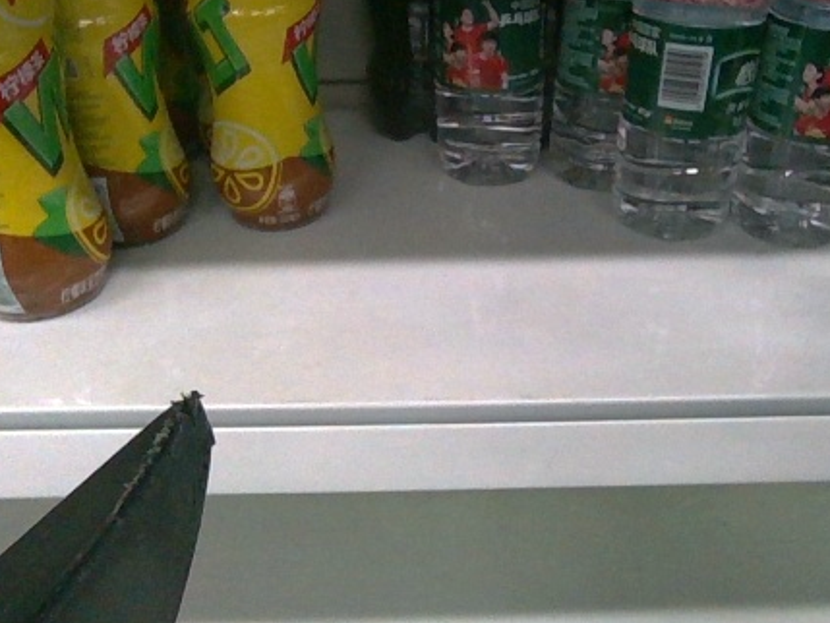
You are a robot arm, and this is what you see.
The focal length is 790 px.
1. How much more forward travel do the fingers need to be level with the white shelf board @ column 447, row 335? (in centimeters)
About 20.8cm.
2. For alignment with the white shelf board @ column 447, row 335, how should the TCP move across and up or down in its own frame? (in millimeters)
It's 10mm left and 139mm down.
